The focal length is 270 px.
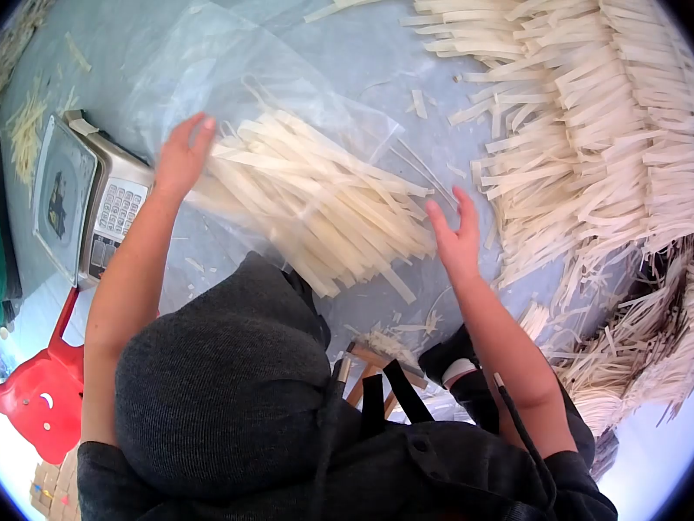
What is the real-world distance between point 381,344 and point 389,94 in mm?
521

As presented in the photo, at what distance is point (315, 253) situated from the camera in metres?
0.406

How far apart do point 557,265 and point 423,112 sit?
0.529 metres

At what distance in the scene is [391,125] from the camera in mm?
345

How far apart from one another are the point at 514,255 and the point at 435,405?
0.582 m

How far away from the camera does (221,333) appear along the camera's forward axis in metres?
0.144

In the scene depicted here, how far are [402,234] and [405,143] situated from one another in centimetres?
15.9

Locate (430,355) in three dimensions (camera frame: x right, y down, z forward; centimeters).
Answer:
(21.7, 24.8, 64.0)

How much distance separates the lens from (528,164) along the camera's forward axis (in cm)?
41.3

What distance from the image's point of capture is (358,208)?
1.291ft

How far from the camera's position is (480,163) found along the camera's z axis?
17.05 inches

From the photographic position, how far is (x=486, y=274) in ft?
1.764

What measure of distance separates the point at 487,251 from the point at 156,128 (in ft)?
2.337

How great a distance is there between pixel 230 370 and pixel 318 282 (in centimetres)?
28.8

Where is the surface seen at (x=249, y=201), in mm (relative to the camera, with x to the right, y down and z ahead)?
(-145, -88, 371)

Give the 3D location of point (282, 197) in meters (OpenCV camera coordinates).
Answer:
(-0.094, -0.091, 0.374)

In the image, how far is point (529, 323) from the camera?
1.979ft

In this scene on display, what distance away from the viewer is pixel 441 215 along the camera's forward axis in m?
0.358

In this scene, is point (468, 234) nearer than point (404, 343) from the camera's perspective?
Yes
